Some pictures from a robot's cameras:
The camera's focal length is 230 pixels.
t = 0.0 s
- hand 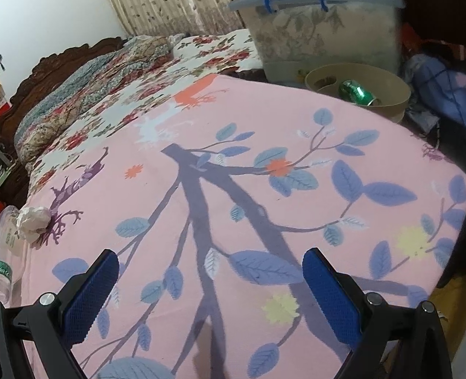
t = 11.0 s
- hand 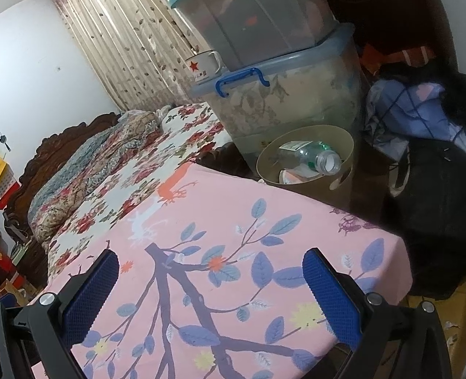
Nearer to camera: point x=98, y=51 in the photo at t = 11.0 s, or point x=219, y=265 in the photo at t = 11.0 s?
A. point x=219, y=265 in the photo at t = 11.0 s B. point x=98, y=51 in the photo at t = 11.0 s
A. point x=219, y=265 in the photo at t = 11.0 s

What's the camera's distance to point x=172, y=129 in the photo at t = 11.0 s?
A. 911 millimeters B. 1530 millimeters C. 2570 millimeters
B. 1530 millimeters

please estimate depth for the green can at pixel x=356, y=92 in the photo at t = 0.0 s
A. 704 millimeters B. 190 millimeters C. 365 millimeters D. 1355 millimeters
C. 365 millimeters

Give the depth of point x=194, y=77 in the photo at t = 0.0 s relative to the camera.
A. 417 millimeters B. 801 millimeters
B. 801 millimeters

